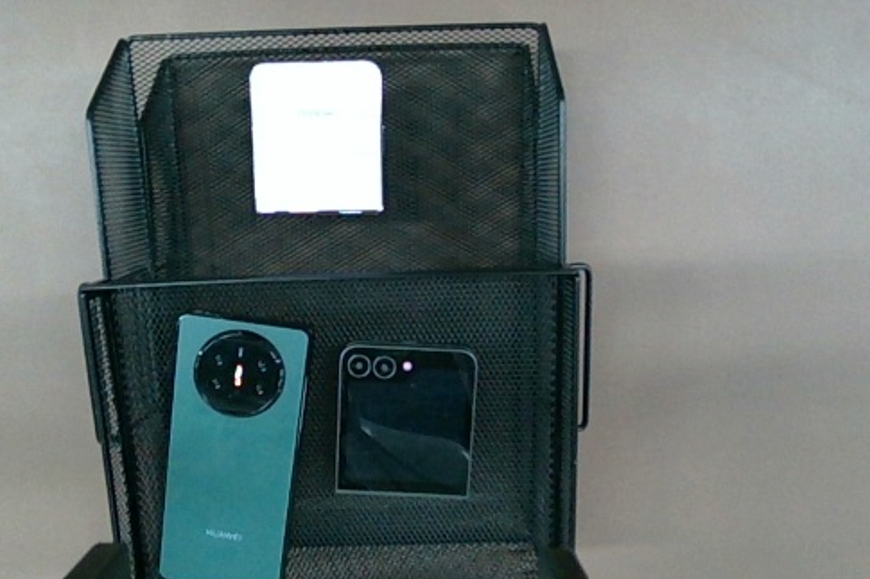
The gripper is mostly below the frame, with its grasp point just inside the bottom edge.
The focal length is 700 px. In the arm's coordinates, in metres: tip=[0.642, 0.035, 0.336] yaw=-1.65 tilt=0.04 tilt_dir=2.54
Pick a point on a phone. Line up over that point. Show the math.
Phone: pixel (241, 371)
Going straight down, the gripper lands at: (370, 367)
Error right in the image ≈ -0.068 m
Error up in the image ≈ -0.001 m
Image right, in the arm's axes = (cos(yaw), sin(yaw)) = (cos(-1.65), sin(-1.65)) = (-0.079, -0.997)
Image up, in the arm's axes = (-sin(yaw), cos(yaw)) = (0.997, -0.079)
Move = error right × image right + error up × image up = -0.068 × (-0.079, -0.997) + (-0.001) × (0.997, -0.079) = (0.004, 0.068) m
New position = tip + move = (0.642, 0.035) + (0.004, 0.068) = (0.646, 0.103) m
Distance to move = √(0.004² + 0.068²) = 0.068 m
Lined up to begin with (within 0.02 m)? 0.068 ≥ 0.02, so no
